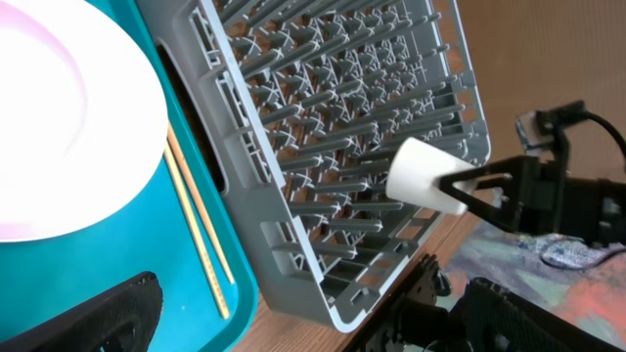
Would lining up on the teal tray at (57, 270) mean heading right? Format: JSON
=> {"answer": false}
Say the depth of the teal tray. Use mm. Format: JSON
=> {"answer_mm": 240}
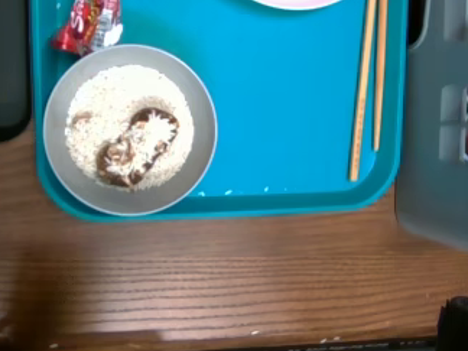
Would lining up on the red wrapper mean heading right? Format: JSON
=> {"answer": false}
Say the depth of the bowl at (117, 202). Use mm. Format: JSON
=> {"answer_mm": 338}
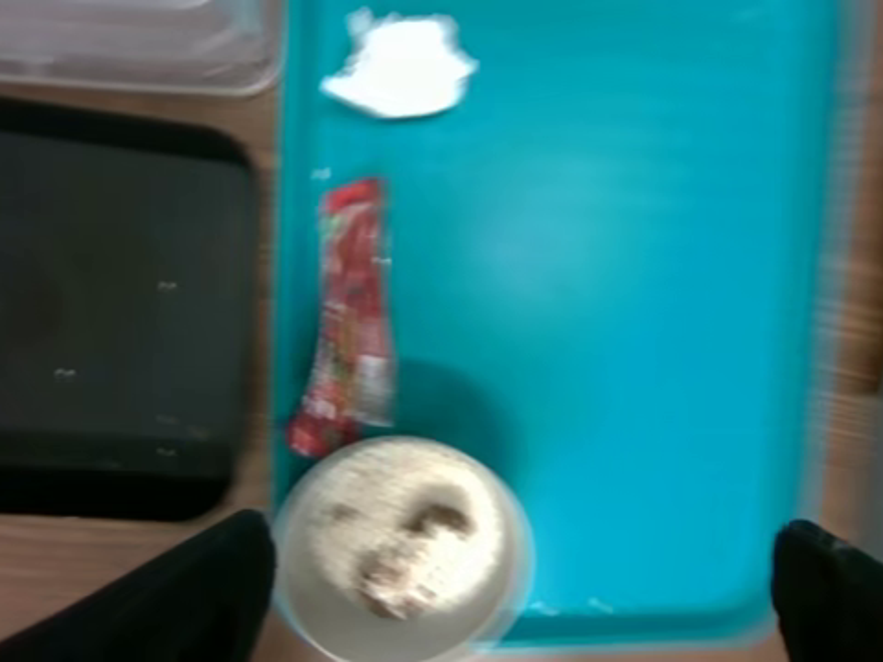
Would lining up on the red snack wrapper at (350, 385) mean heading right? Format: JSON
=> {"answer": false}
Say the depth of the white bowl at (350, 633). Use mm. Format: JSON
=> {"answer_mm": 302}
